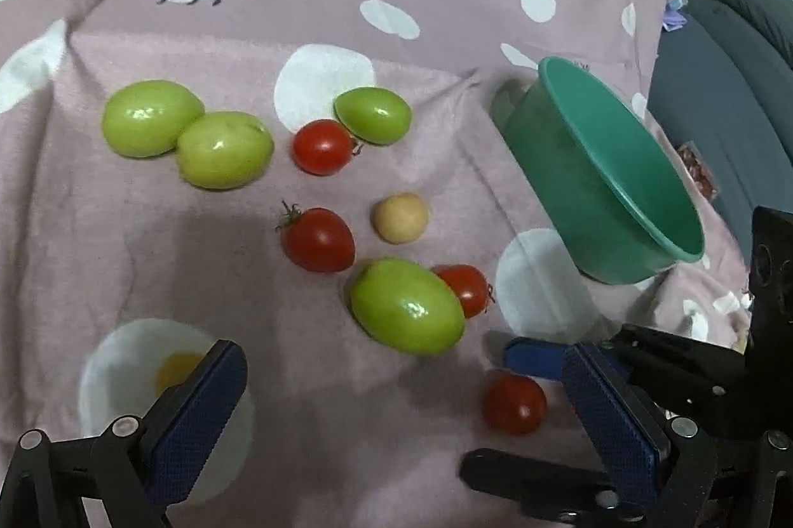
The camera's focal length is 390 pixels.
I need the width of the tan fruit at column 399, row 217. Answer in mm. Probably around 29 millimeters.
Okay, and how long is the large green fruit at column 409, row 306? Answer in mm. I'd say 51 millimeters.
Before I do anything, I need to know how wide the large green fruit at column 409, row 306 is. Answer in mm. 36 millimeters or so.
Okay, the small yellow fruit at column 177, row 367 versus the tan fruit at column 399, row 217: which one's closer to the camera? The small yellow fruit is nearer the lens.
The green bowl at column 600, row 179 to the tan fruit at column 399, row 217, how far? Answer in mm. The distance is about 122 millimeters.
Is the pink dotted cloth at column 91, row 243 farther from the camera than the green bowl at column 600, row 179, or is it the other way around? The green bowl, I'd say.
